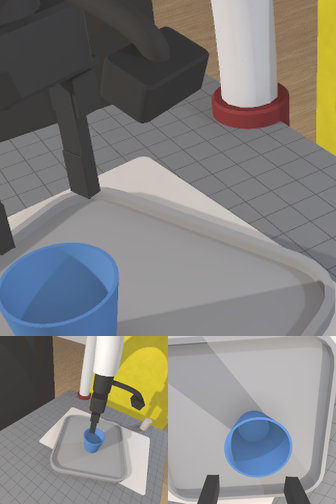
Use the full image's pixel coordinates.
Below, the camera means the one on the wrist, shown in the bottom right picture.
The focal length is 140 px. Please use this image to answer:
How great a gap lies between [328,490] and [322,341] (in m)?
0.290

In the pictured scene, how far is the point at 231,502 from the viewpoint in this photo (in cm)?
31.0

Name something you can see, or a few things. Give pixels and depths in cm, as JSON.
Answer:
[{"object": "cup", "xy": [257, 445], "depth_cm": 24.7}, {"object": "tray", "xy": [226, 388], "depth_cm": 22.8}]

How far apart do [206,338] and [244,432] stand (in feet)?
0.505

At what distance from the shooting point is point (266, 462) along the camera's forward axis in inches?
8.27

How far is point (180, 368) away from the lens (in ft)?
0.702

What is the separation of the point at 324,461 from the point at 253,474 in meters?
0.153

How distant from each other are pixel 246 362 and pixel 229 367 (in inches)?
1.04

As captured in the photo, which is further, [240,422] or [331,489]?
[331,489]

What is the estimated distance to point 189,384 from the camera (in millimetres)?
223

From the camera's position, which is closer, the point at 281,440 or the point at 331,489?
the point at 281,440

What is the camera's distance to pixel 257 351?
214mm

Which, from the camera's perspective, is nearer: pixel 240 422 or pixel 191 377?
pixel 240 422

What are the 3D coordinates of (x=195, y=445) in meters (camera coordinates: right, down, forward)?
(-0.104, 0.046, 0.257)

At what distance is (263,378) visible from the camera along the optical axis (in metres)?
0.227

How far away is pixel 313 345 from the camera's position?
21.7cm

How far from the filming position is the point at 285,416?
0.250 meters

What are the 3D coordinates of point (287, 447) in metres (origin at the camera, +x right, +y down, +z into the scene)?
(0.045, 0.035, 0.189)
